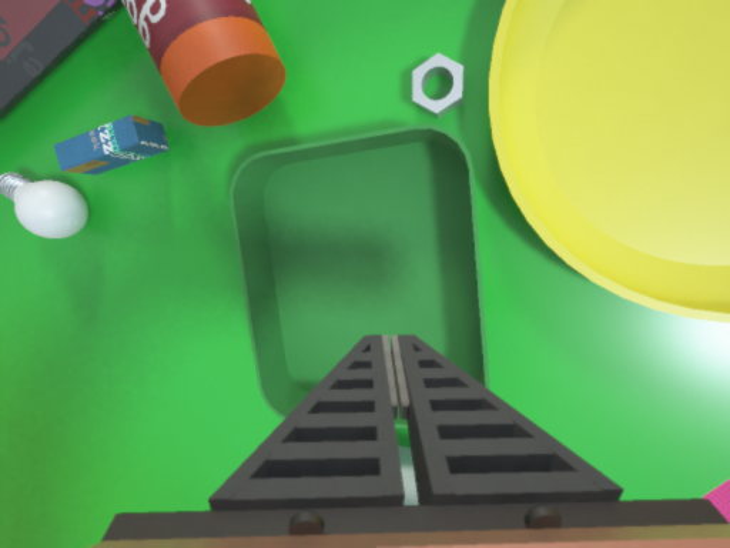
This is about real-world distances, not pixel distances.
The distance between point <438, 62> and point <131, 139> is 0.141 m.
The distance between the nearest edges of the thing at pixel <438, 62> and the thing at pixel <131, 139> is 0.126 m.
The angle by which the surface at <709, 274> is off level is 24°.
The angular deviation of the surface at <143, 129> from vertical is 1°.
